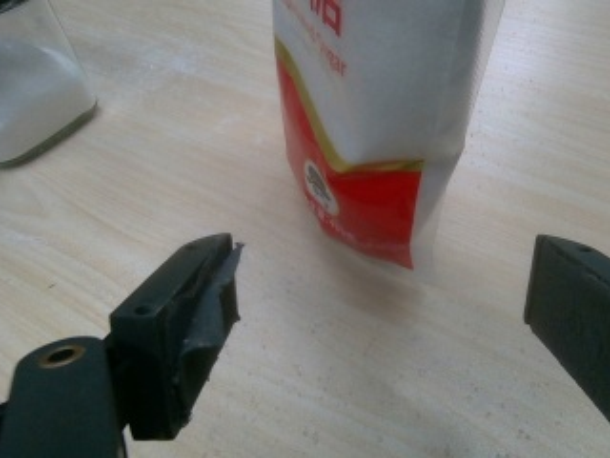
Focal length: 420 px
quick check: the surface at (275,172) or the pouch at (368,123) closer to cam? The pouch at (368,123)
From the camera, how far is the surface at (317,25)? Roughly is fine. 11 cm
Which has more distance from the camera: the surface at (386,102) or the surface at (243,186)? The surface at (243,186)
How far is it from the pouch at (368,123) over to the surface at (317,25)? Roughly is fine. 3 cm
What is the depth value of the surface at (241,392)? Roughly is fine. 15 cm
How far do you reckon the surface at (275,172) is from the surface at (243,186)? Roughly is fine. 2 cm
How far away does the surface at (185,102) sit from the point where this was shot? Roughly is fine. 26 cm
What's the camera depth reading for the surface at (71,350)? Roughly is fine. 6 cm
